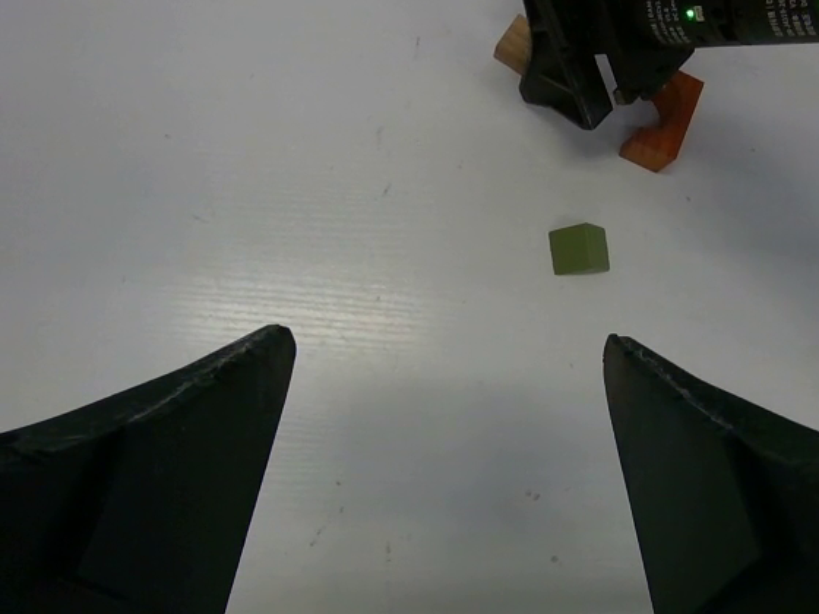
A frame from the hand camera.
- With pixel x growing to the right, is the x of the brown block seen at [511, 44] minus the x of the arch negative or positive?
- Negative.
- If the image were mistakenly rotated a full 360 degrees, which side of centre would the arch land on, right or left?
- Right.
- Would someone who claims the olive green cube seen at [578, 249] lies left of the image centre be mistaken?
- Yes.
